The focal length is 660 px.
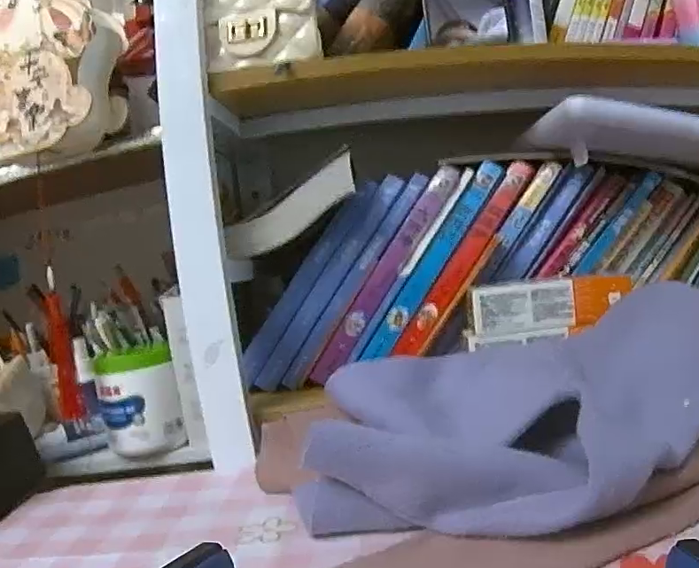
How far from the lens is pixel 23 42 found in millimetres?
533

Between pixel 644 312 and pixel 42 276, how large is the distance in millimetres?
761

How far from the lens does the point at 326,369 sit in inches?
24.23

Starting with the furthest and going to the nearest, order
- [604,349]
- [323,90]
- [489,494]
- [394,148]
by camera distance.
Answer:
[394,148]
[323,90]
[604,349]
[489,494]

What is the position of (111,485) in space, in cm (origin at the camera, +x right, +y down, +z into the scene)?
(-21.2, 16.5, 53.1)

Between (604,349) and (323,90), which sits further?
(323,90)

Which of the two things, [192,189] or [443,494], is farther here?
[192,189]

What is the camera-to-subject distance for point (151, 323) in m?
0.746

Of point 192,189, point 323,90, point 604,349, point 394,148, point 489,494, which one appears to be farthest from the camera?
point 394,148

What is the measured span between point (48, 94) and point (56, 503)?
0.348 meters

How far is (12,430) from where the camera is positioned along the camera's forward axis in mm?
558

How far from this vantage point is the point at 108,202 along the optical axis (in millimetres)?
840

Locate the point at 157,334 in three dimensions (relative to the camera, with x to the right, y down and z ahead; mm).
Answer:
(-218, 52, 727)

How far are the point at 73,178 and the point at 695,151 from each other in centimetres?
63.3

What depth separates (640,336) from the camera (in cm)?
41.6

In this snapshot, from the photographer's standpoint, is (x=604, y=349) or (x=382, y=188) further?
(x=382, y=188)

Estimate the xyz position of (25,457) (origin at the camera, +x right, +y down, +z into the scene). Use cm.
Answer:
(-31.2, 14.9, 55.8)

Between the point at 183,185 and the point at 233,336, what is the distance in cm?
13.0

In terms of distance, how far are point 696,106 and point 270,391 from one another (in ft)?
1.755

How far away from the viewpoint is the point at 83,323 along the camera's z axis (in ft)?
2.423

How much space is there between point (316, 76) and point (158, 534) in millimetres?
379

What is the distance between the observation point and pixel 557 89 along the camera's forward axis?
626 mm

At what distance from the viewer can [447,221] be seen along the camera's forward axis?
609 millimetres
